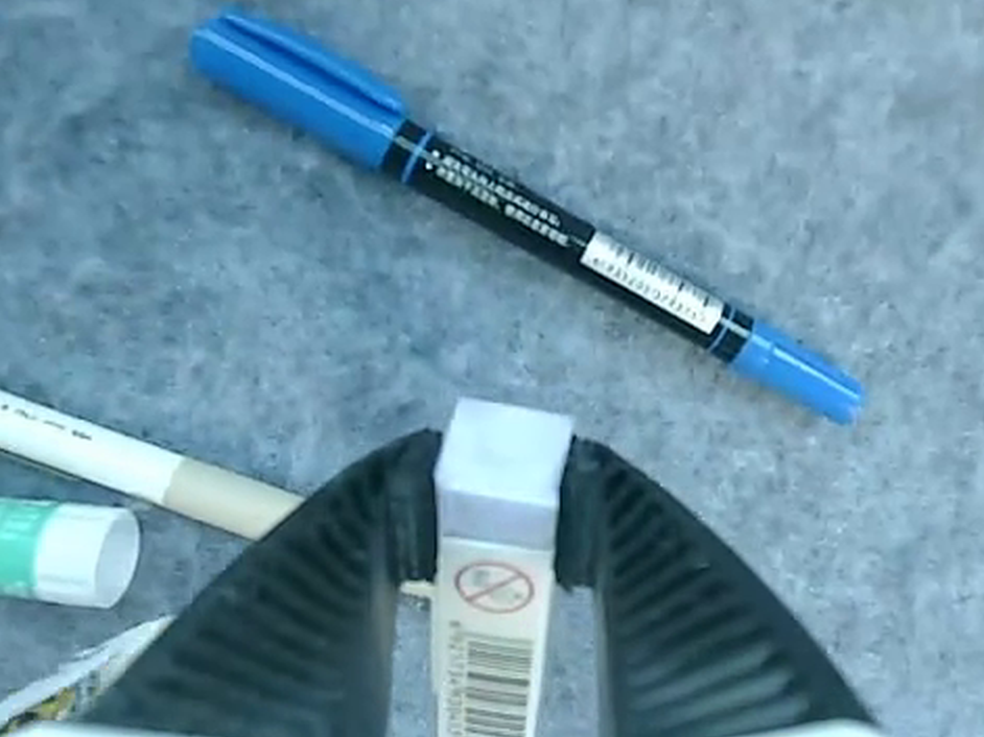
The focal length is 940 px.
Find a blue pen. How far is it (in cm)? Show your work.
Position in the image: (517, 211)
Edge pixels: (202, 27), (861, 400)
Apparent size = sqrt((861 - 202)**2 + (400 - 27)**2) = 757 px
Physical size ~ 14.2 cm
Depth = focal length * physical size / apparent size = 940 * 14.2 / 757 = 17.6 cm
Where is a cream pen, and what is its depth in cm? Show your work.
Position in the image: (57, 437)
Edge pixels: (63, 472), (81, 420)
Apparent size = sqrt((81 - 63)**2 + (472 - 420)**2) = 55 px
Physical size ~ 1.1 cm
Depth = focal length * physical size / apparent size = 940 * 1.1 / 55 = 18.8 cm
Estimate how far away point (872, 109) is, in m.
0.179
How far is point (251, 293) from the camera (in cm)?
19.1
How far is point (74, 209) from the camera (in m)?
0.189
